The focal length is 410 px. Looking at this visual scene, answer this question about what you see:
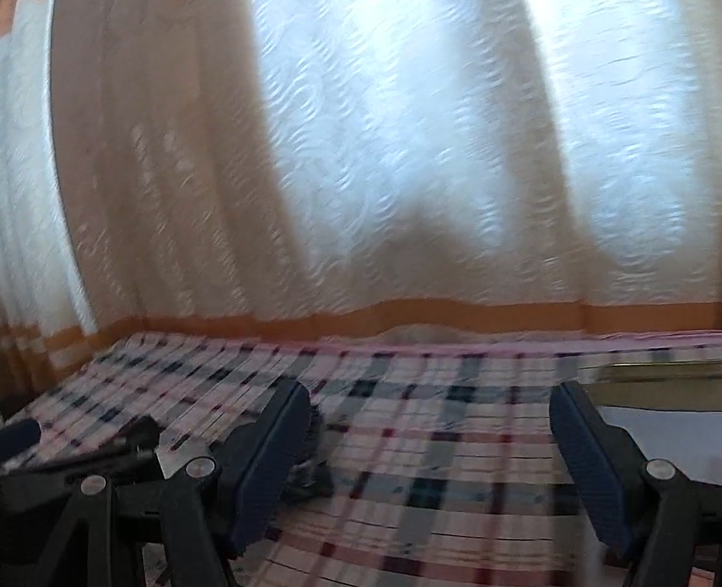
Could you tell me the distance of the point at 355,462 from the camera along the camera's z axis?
25.6 centimetres

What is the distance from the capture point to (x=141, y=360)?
0.479m

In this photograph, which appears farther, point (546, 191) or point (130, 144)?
point (130, 144)

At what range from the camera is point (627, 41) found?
219 mm

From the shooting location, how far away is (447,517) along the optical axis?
0.639 feet

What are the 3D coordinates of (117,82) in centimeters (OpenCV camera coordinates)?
(-34.5, -27.4, 41.9)

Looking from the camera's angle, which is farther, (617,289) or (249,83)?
(249,83)

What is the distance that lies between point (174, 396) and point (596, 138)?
0.463 m

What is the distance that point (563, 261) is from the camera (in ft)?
1.065

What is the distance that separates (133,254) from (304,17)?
0.393m

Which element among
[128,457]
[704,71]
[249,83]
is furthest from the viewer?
[249,83]

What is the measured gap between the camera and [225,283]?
1.563ft

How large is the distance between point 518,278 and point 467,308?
0.208 feet

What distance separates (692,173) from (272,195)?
0.390 m

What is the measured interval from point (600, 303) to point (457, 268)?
0.143 metres

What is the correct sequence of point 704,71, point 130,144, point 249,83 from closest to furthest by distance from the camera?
point 704,71 < point 249,83 < point 130,144

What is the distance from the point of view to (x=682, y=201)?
9.86 inches

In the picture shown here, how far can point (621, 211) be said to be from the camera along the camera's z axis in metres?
0.282

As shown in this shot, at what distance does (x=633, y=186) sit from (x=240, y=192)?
1.229ft

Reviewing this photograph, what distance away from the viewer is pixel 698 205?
24.5 cm

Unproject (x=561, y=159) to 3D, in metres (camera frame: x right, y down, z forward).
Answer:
(0.162, -0.111, 0.289)

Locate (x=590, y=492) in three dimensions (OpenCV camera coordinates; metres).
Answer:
(0.048, 0.045, 0.070)
